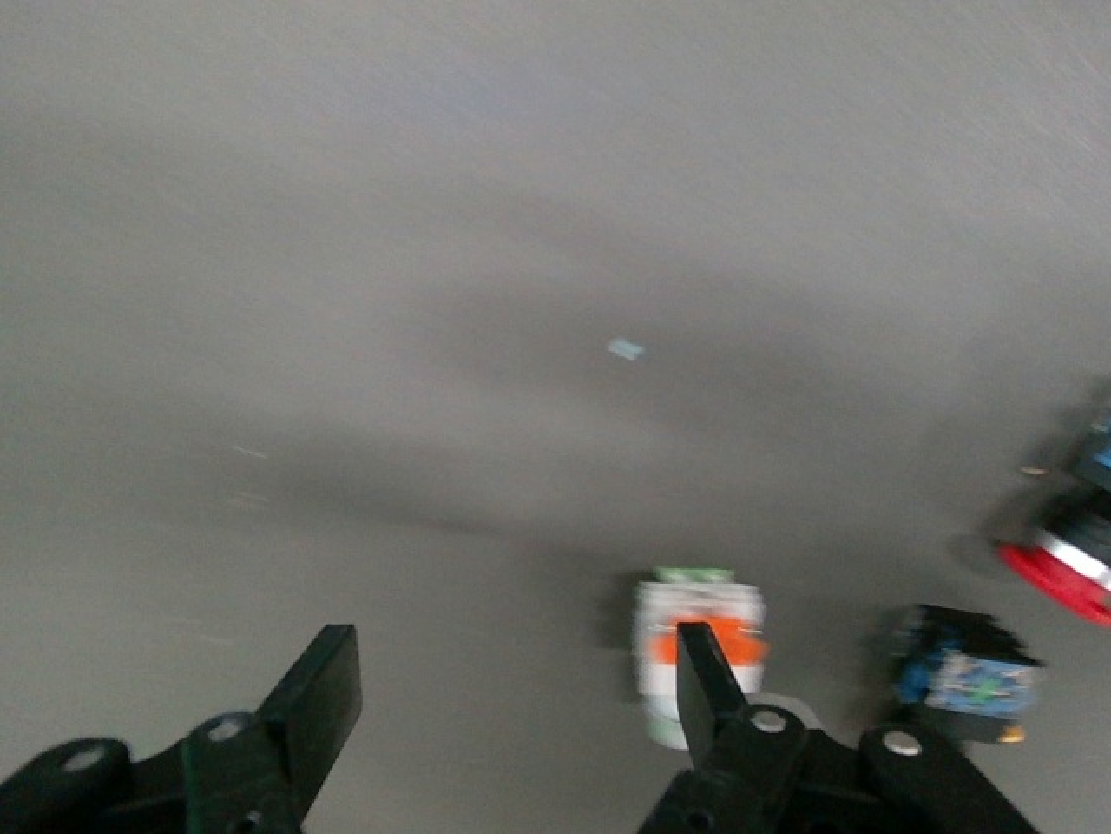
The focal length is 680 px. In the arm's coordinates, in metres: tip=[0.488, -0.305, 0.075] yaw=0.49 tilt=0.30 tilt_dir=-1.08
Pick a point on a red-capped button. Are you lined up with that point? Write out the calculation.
Red-capped button: pixel (1054, 567)
Where the gripper would land: (531, 513)
Gap right in the picture ≈ 0.181 m
Gap up in the picture ≈ -0.015 m
Picture right, in the arm's axes = (cos(yaw), sin(yaw)) = (cos(0.49), sin(0.49)) = (0.882, 0.471)
Picture up, in the arm's axes = (-sin(yaw), cos(yaw)) = (-0.471, 0.882)
Move = gap right × picture right + gap up × picture up = 0.181 × (0.882, 0.471) + (-0.015) × (-0.471, 0.882) = (0.167, 0.072) m
Target = tip + move = (0.488, -0.305) + (0.167, 0.072) = (0.655, -0.233) m
Length of the move = √(0.167² + 0.072²) = 0.182 m
Lined up (within 0.02 m)? 0.182 ≥ 0.02, so no
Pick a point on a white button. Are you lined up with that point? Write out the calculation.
White button: pixel (703, 602)
Where the gripper would land: (531, 513)
Gap right in the picture ≈ 0.059 m
Gap up in the picture ≈ -0.023 m
Picture right, in the arm's axes = (cos(yaw), sin(yaw)) = (cos(0.49), sin(0.49)) = (0.882, 0.471)
Picture up, in the arm's axes = (-sin(yaw), cos(yaw)) = (-0.471, 0.882)
Move = gap right × picture right + gap up × picture up = 0.059 × (0.882, 0.471) + (-0.023) × (-0.471, 0.882) = (0.063, 0.008) m
Target = tip + move = (0.488, -0.305) + (0.063, 0.008) = (0.551, -0.297) m
Length of the move = √(0.063² + 0.008²) = 0.064 m
Lined up (within 0.02 m)? 0.064 ≥ 0.02, so no
